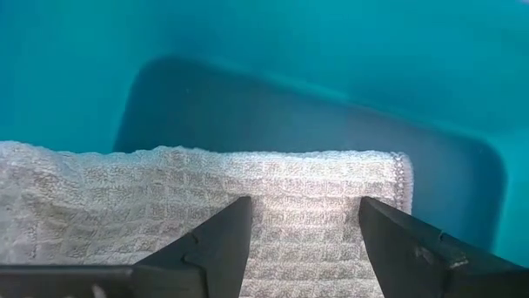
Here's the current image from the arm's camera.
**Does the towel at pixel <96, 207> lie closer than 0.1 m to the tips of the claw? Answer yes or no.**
Yes.

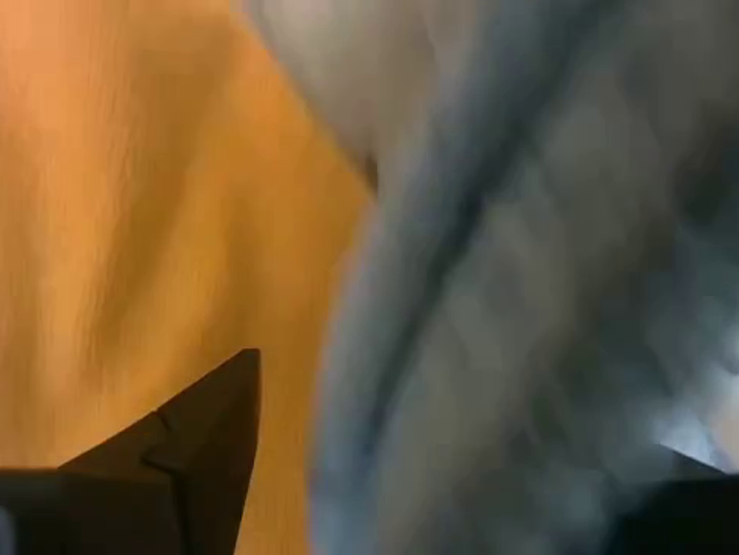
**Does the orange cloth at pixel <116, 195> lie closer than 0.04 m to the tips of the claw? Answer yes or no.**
No.

